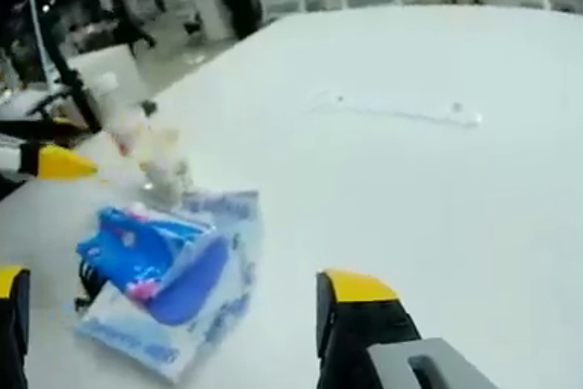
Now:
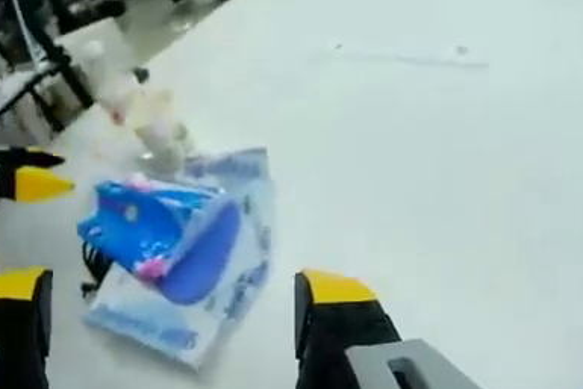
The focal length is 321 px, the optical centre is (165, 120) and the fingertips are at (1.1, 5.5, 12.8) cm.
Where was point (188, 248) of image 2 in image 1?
[177, 275]
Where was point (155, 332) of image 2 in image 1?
[140, 346]
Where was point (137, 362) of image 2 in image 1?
[120, 373]
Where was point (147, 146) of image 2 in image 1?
[149, 177]
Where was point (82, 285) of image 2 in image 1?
[76, 299]
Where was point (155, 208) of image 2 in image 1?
[151, 236]
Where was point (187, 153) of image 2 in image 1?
[185, 188]
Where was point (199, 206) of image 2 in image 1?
[191, 239]
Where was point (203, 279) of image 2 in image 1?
[189, 303]
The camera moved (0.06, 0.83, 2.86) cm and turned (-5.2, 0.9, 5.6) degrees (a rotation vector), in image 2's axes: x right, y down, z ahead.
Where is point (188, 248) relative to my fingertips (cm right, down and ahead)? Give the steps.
Same point in image 1: (177, 275)
Lens distortion: too large to triangulate
Depth ≈ 24.6 cm
Right of the camera ≈ 1.9 cm
Down from the camera ≈ 10.4 cm
Offset = (right, down, depth) − fingertips = (1.9, 10.4, 24.6) − (1.1, 5.5, 12.8) = (0.8, 4.9, 11.8) cm
Between the fingers? no
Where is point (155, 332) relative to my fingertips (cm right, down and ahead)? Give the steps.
Same point in image 1: (140, 346)
Lens distortion: too large to triangulate
Depth ≈ 19.3 cm
Right of the camera ≈ -0.7 cm
Down from the camera ≈ 15.1 cm
Offset = (right, down, depth) − fingertips = (-0.7, 15.1, 19.3) − (1.1, 5.5, 12.8) = (-1.8, 9.6, 6.5) cm
Between the fingers? no
